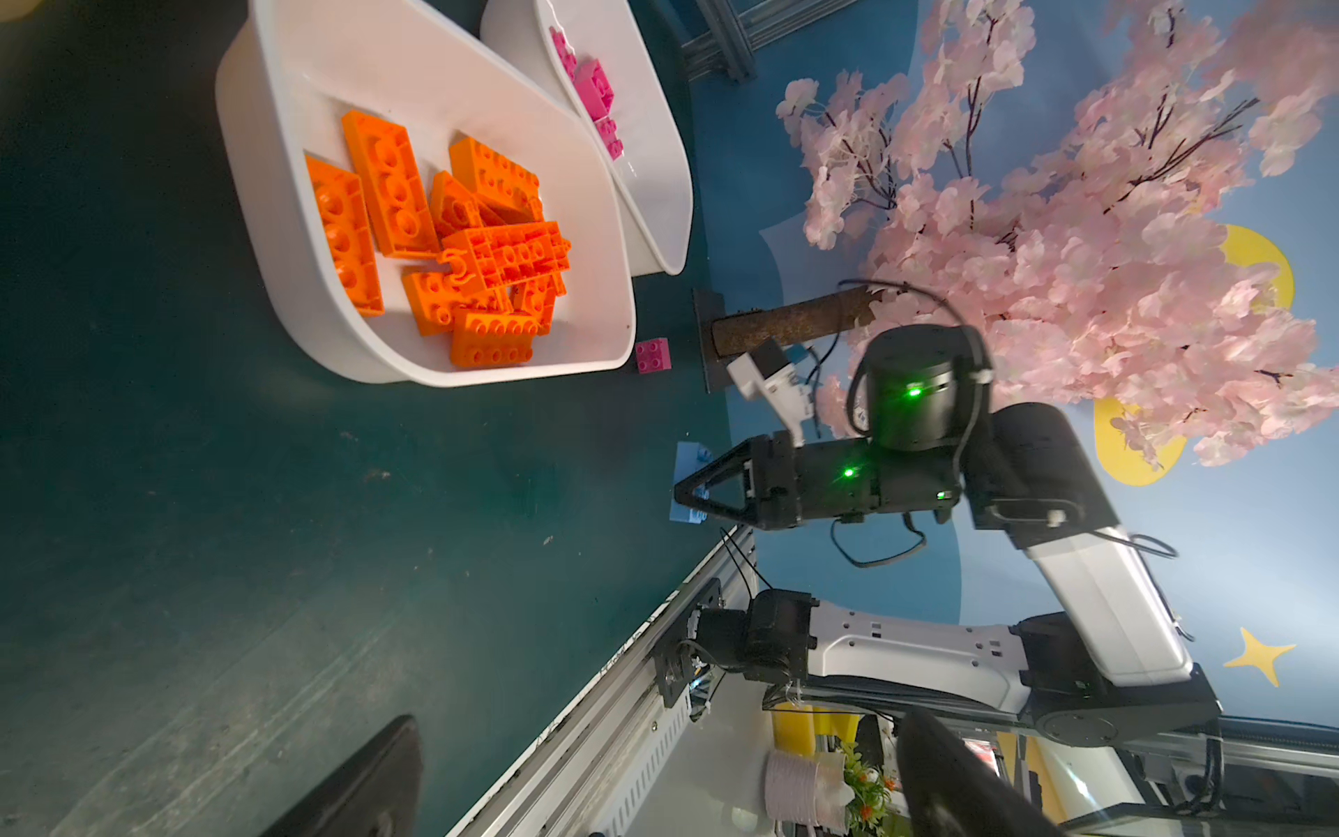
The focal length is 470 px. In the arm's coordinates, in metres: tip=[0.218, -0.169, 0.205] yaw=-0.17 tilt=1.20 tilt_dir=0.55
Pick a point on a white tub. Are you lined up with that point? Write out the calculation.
White tub: at (318, 59)
Spot straight below the gripper: (211, 655)
Offset right in the picture ≈ -0.002 m
Offset up in the picture ≈ 0.247 m
Picture right, in the arm's axes = (cos(yaw), sin(yaw)) = (cos(-0.17), sin(-0.17)) = (0.986, -0.169)
Picture up, in the arm's axes = (-sin(yaw), cos(yaw)) = (0.169, 0.986)
Move = offset right × picture right + offset up × picture up = -0.002 × (0.986, -0.169) + 0.247 × (0.169, 0.986) = (0.040, 0.244) m
New position = tip + move = (0.218, -0.169) + (0.040, 0.244) = (0.258, 0.075) m
Distance to move = √(0.040² + 0.244²) = 0.247 m
Lined up (within 0.02 m)? 0.247 ≥ 0.02, so no
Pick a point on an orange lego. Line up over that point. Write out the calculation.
Orange lego: at (337, 184)
Spot straight below the gripper: (211, 655)
Offset right in the picture ≈ 0.014 m
Offset up in the picture ≈ 0.198 m
Picture right, in the arm's axes = (cos(yaw), sin(yaw)) = (cos(-0.17), sin(-0.17)) = (0.986, -0.169)
Picture up, in the arm's axes = (-sin(yaw), cos(yaw)) = (0.169, 0.986)
Move = offset right × picture right + offset up × picture up = 0.014 × (0.986, -0.169) + 0.198 × (0.169, 0.986) = (0.047, 0.193) m
New position = tip + move = (0.218, -0.169) + (0.047, 0.193) = (0.265, 0.024) m
Distance to move = √(0.047² + 0.193²) = 0.199 m
Lined up to begin with (within 0.02 m)? 0.199 ≥ 0.02, so no
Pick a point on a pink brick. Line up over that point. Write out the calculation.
Pink brick: at (653, 350)
Spot straight below the gripper: (211, 655)
Offset right in the picture ≈ 0.327 m
Offset up in the picture ≈ 0.238 m
Picture right, in the arm's axes = (cos(yaw), sin(yaw)) = (cos(-0.17), sin(-0.17)) = (0.986, -0.169)
Picture up, in the arm's axes = (-sin(yaw), cos(yaw)) = (0.169, 0.986)
Move = offset right × picture right + offset up × picture up = 0.327 × (0.986, -0.169) + 0.238 × (0.169, 0.986) = (0.363, 0.179) m
New position = tip + move = (0.218, -0.169) + (0.363, 0.179) = (0.581, 0.010) m
Distance to move = √(0.363² + 0.179²) = 0.405 m
Lined up to begin with (within 0.02 m)? 0.405 ≥ 0.02, so no
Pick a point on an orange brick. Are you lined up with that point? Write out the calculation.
Orange brick: at (490, 176)
Spot straight below the gripper: (211, 655)
Offset right in the picture ≈ 0.090 m
Offset up in the picture ≈ 0.255 m
Picture right, in the arm's axes = (cos(yaw), sin(yaw)) = (cos(-0.17), sin(-0.17)) = (0.986, -0.169)
Picture up, in the arm's axes = (-sin(yaw), cos(yaw)) = (0.169, 0.986)
Move = offset right × picture right + offset up × picture up = 0.090 × (0.986, -0.169) + 0.255 × (0.169, 0.986) = (0.132, 0.236) m
New position = tip + move = (0.218, -0.169) + (0.132, 0.236) = (0.350, 0.067) m
Distance to move = √(0.132² + 0.236²) = 0.270 m
Lined up (within 0.02 m)? 0.270 ≥ 0.02, so no
